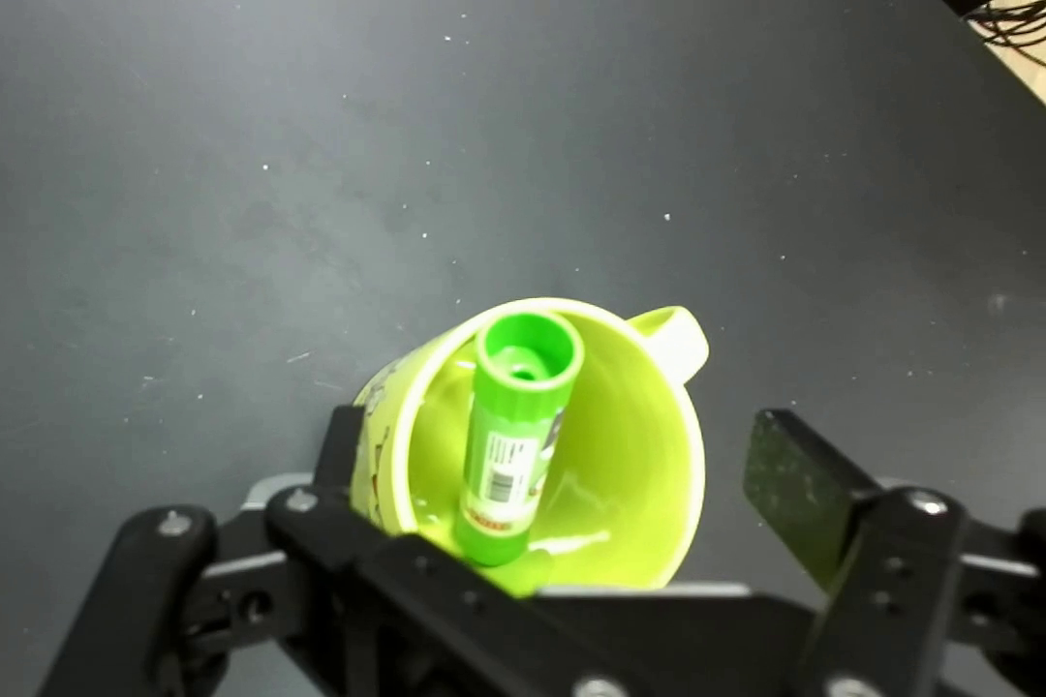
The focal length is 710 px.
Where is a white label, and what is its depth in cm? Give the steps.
Location: (505, 455)
Opposite edges: (484, 466), (531, 472)
Size in pixels = √((531 - 484)² + (472 - 466)²) = 47 px
Actual size ≈ 1.3 cm
Distance = focal length · actual size / size in pixels = 710 · 1.3 / 47 = 19.6 cm
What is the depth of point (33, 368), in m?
0.24
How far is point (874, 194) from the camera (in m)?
0.35
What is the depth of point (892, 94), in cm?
35.7
